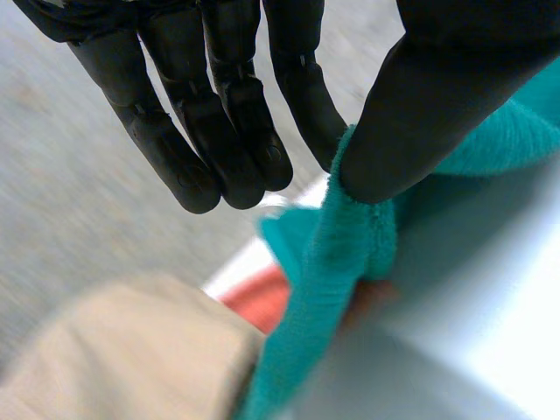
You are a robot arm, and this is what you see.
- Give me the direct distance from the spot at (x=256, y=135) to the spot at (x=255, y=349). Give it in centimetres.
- 16.0 cm
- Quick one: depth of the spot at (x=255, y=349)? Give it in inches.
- 9.2 in
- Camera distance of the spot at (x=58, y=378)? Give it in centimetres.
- 20.4 cm
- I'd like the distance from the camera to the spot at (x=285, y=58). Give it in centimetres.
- 13.6 cm
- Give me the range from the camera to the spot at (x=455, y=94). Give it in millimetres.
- 62 mm
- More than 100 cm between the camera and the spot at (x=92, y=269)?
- No
